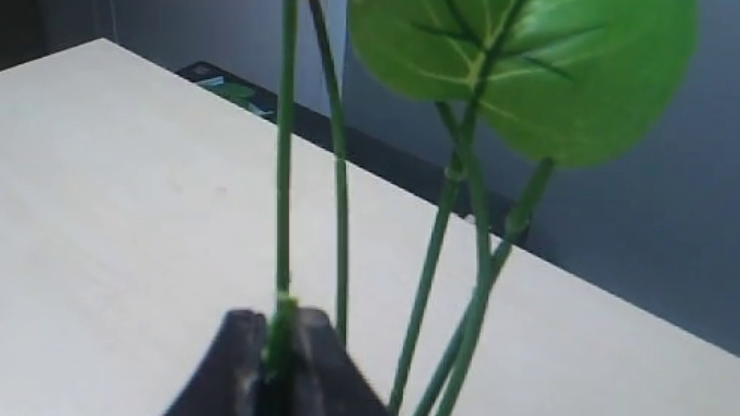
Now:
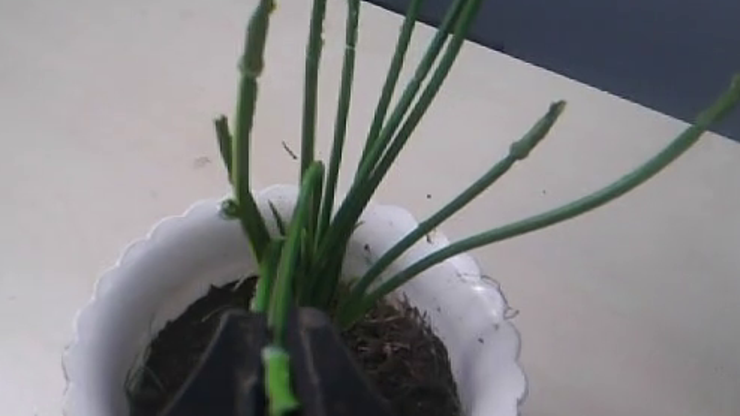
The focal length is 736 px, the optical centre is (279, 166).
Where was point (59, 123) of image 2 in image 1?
[78, 311]
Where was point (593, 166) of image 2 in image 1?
[631, 402]
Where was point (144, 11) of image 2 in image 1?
[173, 183]
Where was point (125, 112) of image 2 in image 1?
[146, 302]
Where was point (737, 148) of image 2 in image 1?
out of view
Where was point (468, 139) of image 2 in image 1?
[498, 359]
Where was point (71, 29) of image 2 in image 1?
[99, 200]
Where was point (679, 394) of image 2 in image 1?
out of view
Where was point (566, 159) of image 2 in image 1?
[602, 391]
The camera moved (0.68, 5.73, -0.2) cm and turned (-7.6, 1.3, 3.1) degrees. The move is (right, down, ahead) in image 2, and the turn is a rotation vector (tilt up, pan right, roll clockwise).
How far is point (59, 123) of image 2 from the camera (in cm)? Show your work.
In image 1: (78, 311)
Lens distortion: small
Without the rotation = (78, 311) rotated by (7.6, -1.3, -3.1) degrees = (69, 223)
Disparity in y = 223 − 123 = 100 px
Pixels from centre = 223 − 166 = 57 px
Depth = (focal length × move down − pixels from centre × move ahead) ÷ disparity = (736 × 5.73 − 57 × (-0.2)) ÷ 100 = (4217.28 − (-11.4)) ÷ 100 = 4228.68 ÷ 100 = 42.3 cm
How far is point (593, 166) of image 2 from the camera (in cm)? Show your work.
In image 1: (631, 402)
Lens distortion: small
Without the rotation = (631, 402) rotated by (7.6, -1.3, -3.1) degrees = (609, 278)
Disparity in y = 278 − 166 = 112 px
Pixels from centre = 278 − 166 = 112 px
Depth = (focal length × move down − pixels from centre × move ahead) ÷ disparity = (736 × 5.73 − 112 × (-0.2)) ÷ 112 = (4217.28 − (-22.4)) ÷ 112 = 4239.68 ÷ 112 = 37.9 cm
